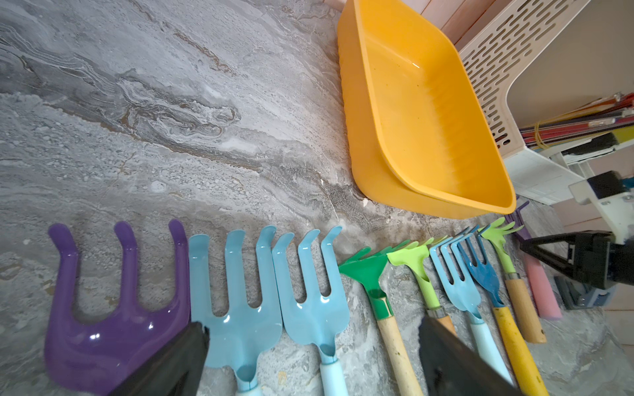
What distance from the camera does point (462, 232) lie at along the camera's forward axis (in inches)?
12.01

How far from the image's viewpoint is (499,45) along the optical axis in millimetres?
396

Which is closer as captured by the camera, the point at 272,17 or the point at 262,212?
the point at 262,212

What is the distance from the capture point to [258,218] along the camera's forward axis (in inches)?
8.11

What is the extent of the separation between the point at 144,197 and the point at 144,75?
0.116 metres

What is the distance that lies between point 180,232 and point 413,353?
9.60 inches

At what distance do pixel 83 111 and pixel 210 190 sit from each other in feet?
0.362

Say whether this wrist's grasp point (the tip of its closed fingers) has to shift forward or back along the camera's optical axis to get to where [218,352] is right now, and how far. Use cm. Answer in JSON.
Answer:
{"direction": "forward", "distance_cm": 5.7}

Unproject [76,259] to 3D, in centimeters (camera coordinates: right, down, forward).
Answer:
(-15.1, 3.4, 14.3)

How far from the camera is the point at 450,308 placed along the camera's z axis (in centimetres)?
27.1

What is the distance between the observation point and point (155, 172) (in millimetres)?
182

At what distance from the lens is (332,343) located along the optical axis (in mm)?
186

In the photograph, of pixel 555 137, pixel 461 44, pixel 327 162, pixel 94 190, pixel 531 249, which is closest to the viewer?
pixel 94 190

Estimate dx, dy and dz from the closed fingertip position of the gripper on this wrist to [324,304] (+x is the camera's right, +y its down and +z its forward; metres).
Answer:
(0.011, 0.034, 0.102)

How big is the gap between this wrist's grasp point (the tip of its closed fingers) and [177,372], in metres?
0.050

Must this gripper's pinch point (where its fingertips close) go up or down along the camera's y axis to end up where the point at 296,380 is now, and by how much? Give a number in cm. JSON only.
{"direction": "down", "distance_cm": 8.0}

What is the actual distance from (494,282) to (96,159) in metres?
0.467

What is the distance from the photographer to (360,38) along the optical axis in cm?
26.1

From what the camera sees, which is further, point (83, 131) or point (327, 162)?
point (327, 162)

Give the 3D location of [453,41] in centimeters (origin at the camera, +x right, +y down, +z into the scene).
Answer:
(33.9, -36.2, 53.0)

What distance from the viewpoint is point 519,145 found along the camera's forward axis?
34.5 centimetres

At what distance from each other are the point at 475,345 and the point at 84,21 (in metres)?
0.518

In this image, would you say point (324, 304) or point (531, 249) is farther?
point (531, 249)

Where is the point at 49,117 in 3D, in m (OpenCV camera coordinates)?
(-0.195, -0.060, 0.165)

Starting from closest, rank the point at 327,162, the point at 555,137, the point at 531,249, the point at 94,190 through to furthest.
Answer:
the point at 94,190 < the point at 327,162 < the point at 555,137 < the point at 531,249

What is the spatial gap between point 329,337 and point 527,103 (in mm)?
462

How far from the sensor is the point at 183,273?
16.3 centimetres
